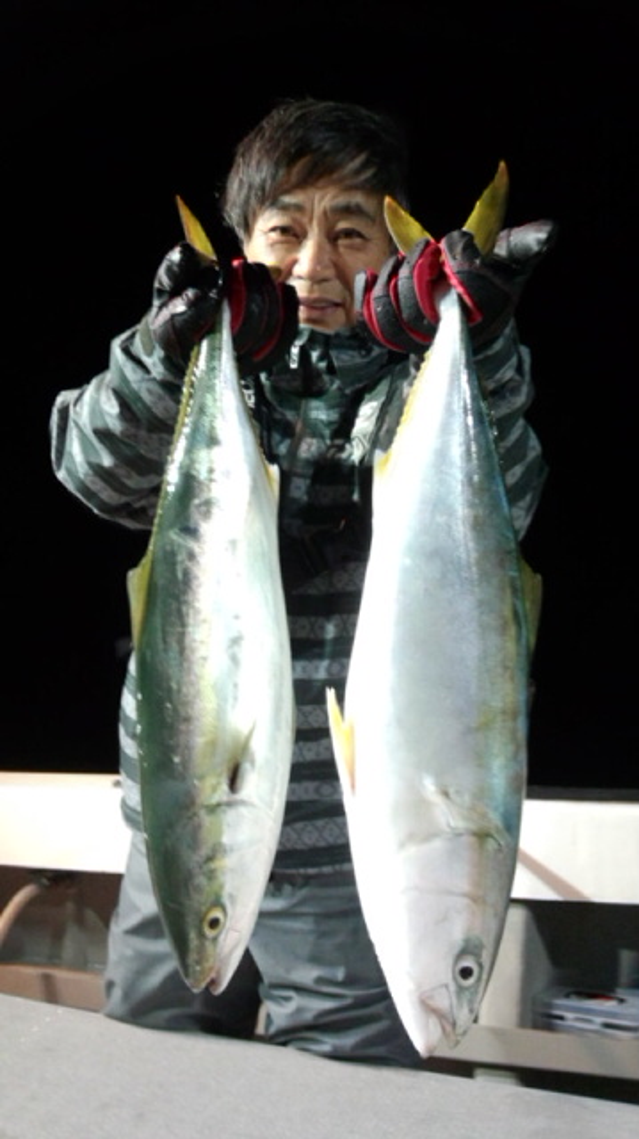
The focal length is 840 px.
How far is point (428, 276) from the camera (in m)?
0.59
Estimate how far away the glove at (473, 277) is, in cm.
64.0
